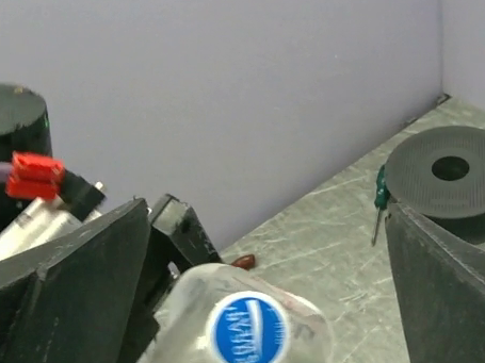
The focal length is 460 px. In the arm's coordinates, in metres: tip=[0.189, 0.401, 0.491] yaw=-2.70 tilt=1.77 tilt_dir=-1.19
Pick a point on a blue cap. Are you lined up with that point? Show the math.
Blue cap: at (246, 329)
Spot straight below the gripper: below the image
Offset right in the image ≈ -0.019 m
Offset up in the image ≈ -0.015 m (measured in the arm's xy plane; from this camera angle, the point appears above the landing spot)
Image right, in the arm's axes = (cos(yaw), sin(yaw)) = (cos(-2.70), sin(-2.70)) = (-0.904, -0.427)
Image up, in the arm's axes = (-sin(yaw), cos(yaw)) = (0.427, -0.904)
Move = offset right × image right + offset up × image up = -0.019 × (-0.904, -0.427) + (-0.015) × (0.427, -0.904) = (0.011, 0.022) m
Goal = tip + move = (0.189, 0.401) + (0.011, 0.022) = (0.200, 0.423) m
Length of the move = √(0.011² + 0.022²) = 0.025 m
Lined up (within 0.02 m)? 0.025 ≥ 0.02, so no
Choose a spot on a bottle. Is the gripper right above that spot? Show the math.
Bottle: at (238, 356)
Spot straight below the gripper: below the image
Offset right in the image ≈ -0.025 m
Offset up in the image ≈ -0.020 m (measured in the arm's xy plane; from this camera angle, the point appears above the landing spot)
Image right, in the arm's axes = (cos(yaw), sin(yaw)) = (cos(-2.70), sin(-2.70)) = (-0.904, -0.427)
Image up, in the arm's axes = (-sin(yaw), cos(yaw)) = (0.427, -0.904)
Move = offset right × image right + offset up × image up = -0.025 × (-0.904, -0.427) + (-0.020) × (0.427, -0.904) = (0.014, 0.029) m
Goal = tip + move = (0.189, 0.401) + (0.014, 0.029) = (0.203, 0.430) m
Length of the move = √(0.014² + 0.029²) = 0.032 m
Lined up (within 0.02 m)? 0.032 ≥ 0.02, so no
